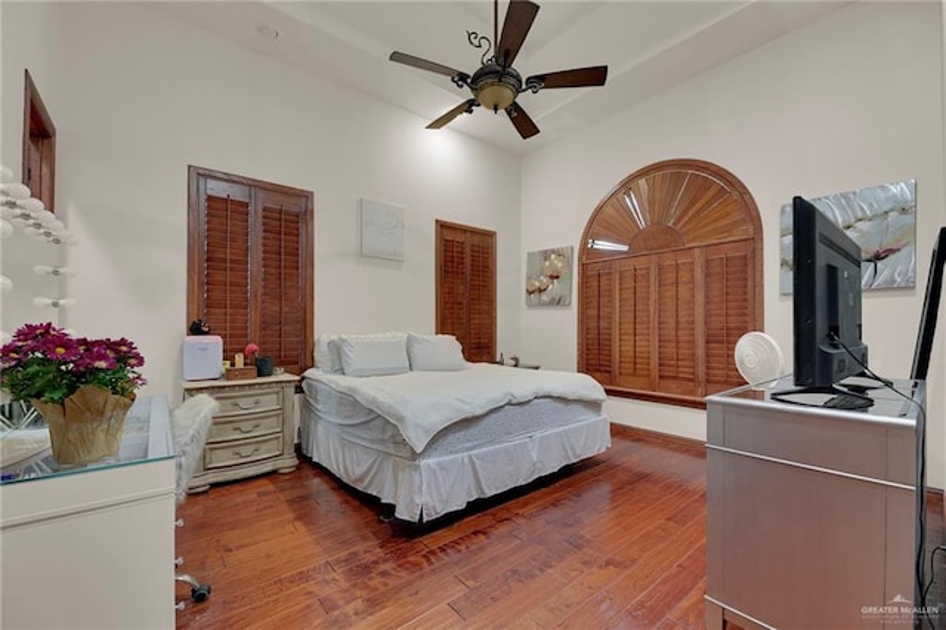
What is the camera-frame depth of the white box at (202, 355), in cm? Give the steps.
Edges: (202, 335), (202, 380)
True size parallel to the image plane ≈ 33.4 cm
Size in the image = 380 - 335 = 45 px
Focal length ≈ 400 px
Depth = focal length × true size / size in the image = 400 × 33.4 / 45 = 296.9 cm
